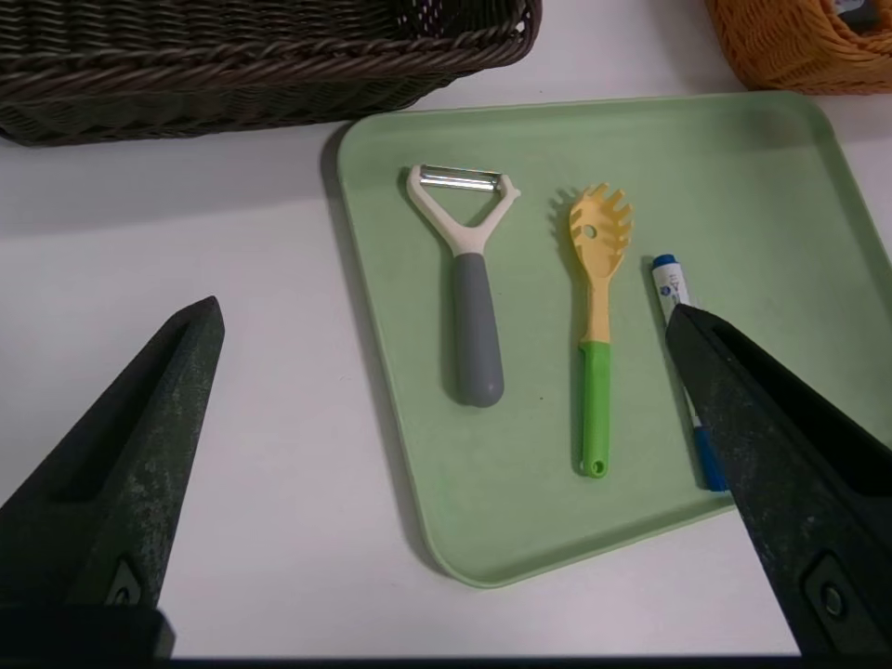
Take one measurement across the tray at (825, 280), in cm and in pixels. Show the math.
True size ≈ 27.2 cm
Edges: (575, 103), (701, 518)
Apparent size = sqrt((701 - 575)^2 + (518 - 103)^2) = 434 px
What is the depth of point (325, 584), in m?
0.289
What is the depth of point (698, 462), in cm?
35.4
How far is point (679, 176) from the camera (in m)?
0.411
